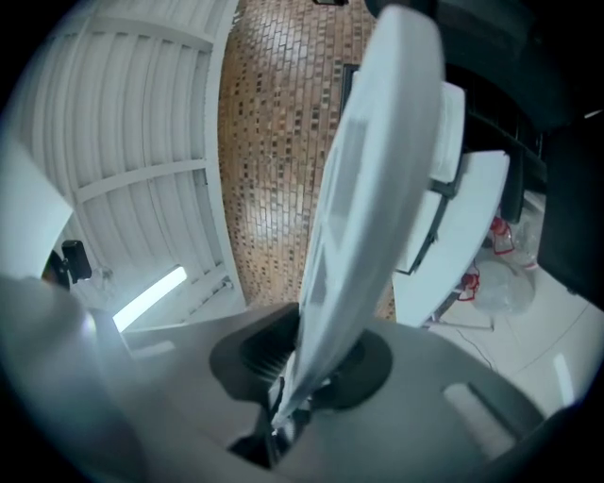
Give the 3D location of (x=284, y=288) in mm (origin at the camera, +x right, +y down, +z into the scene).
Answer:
(-216, 586, 1583)

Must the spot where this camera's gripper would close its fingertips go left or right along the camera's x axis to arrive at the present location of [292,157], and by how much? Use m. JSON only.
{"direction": "left", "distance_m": 0.071}

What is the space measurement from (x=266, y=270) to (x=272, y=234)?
19.82 inches

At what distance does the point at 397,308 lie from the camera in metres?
0.622

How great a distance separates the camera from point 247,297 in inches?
83.06

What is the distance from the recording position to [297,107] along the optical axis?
74.2 cm

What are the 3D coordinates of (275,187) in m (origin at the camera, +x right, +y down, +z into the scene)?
(-0.222, -0.399, 1.074)

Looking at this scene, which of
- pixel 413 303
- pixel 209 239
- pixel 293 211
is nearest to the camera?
pixel 413 303

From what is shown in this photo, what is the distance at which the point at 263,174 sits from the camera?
106.5 cm

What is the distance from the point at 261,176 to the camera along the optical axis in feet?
3.549

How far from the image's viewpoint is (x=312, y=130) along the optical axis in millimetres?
783

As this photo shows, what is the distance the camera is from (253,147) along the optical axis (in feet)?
3.255

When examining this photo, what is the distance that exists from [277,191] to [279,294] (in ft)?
4.077

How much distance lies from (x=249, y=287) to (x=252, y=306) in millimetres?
521

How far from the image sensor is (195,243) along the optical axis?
1630mm

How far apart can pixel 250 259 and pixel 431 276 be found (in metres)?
1.634

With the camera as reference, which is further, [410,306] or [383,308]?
[383,308]

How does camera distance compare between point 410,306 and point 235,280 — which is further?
point 235,280

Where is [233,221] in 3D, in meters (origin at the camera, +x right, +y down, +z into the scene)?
(-0.756, -0.179, 1.447)

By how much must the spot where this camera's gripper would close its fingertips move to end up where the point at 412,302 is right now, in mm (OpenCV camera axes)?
(486, 230, 392)

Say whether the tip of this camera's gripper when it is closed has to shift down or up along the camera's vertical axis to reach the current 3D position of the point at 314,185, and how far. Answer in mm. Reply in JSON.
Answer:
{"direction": "up", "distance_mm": 414}

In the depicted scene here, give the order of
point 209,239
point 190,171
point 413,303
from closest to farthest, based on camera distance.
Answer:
point 413,303
point 190,171
point 209,239

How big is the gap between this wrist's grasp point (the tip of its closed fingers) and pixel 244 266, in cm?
181.2

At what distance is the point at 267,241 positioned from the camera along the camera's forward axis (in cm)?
136.1

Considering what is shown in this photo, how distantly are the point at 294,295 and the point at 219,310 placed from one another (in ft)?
4.210

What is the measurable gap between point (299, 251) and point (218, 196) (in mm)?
1071

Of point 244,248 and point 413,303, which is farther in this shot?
point 244,248
